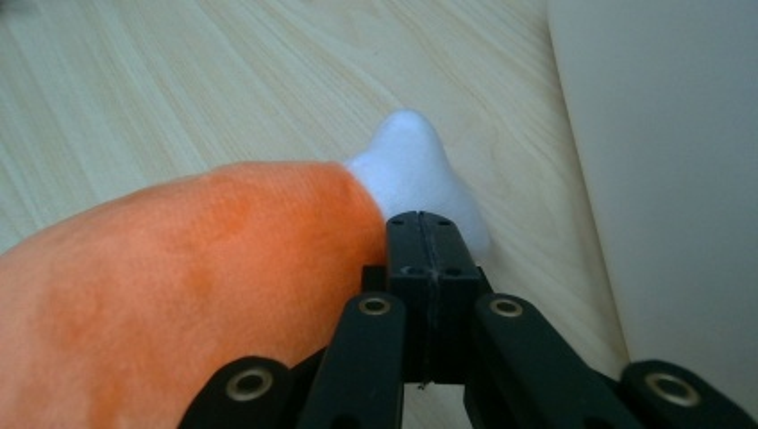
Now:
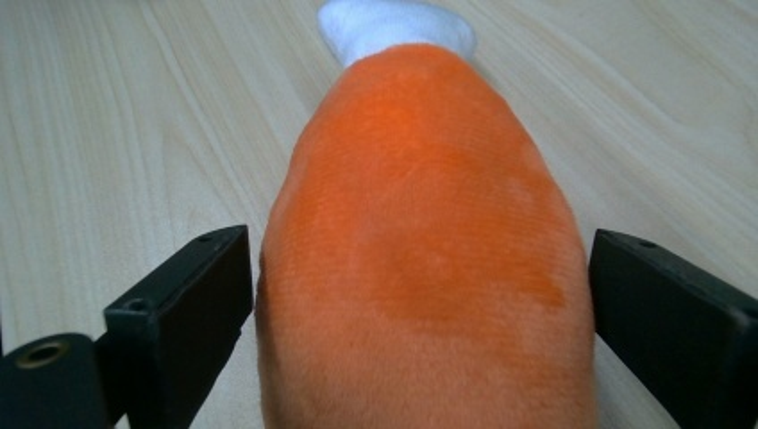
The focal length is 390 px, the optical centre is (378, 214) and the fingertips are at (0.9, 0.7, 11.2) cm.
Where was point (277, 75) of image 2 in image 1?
[94, 115]
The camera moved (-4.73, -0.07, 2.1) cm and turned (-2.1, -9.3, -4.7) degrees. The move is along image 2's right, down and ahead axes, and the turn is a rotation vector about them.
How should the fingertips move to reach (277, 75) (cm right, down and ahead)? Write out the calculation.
Same point in image 1: (94, 115)
Lens distortion: small
Without the rotation = (94, 115) rotated by (2.1, 9.3, 4.7) degrees = (187, 91)
Disparity in x = 187 - 277 = -90 px
Pixels from centre = 187 - 378 = -191 px
Depth = (focal length * move right - pixels from centre * move ahead) / disparity = (390 * (-4.73) - (-191) * 2.1) / (-90) = (-1844.7 - (-401.1)) / (-90) = -1443.6 / (-90) = 16.0 cm
Right of the camera = (x - centre x) * depth / focal length = (277 - 378) * 16.0 / 390 = -4.1 cm
Down from the camera = (y - centre y) * depth / focal length = (75 - 214) * 16.0 / 390 = -5.7 cm
Offset = (right, down, depth) - fingertips = (-4.1, -5.7, 16.0) - (0.9, 0.7, 11.2) = (-5.0, -6.4, 4.8) cm
Between the fingers? no
